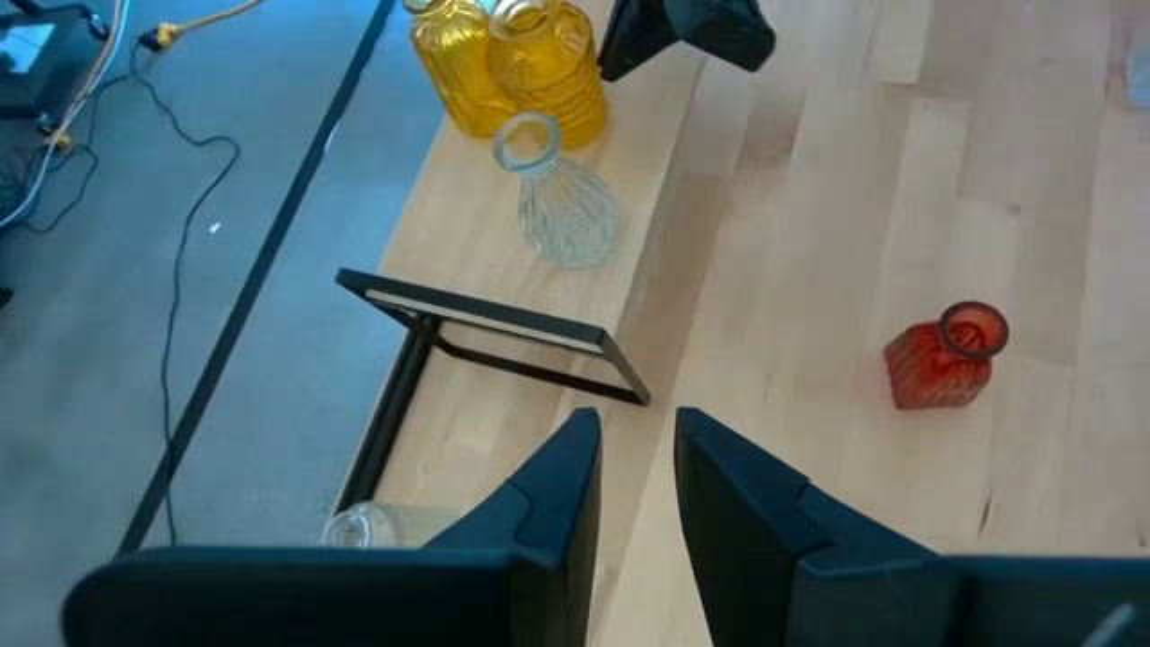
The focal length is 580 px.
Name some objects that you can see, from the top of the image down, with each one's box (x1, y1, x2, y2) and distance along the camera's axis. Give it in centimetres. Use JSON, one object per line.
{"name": "yellow glass vase", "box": [404, 0, 516, 137], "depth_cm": 37.8}
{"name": "yellow glass vase", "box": [489, 0, 607, 149], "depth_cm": 36.7}
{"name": "wooden shelf", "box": [379, 47, 703, 334], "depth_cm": 43.0}
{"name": "clear glass vase", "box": [494, 113, 616, 268], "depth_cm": 33.8}
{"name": "black metal frame", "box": [336, 268, 650, 406], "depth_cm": 38.9}
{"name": "red glass vase", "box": [884, 302, 1008, 410], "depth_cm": 37.9}
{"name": "black metal frame", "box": [336, 332, 431, 510], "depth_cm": 55.0}
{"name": "clear glass vase", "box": [322, 501, 460, 548], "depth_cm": 39.3}

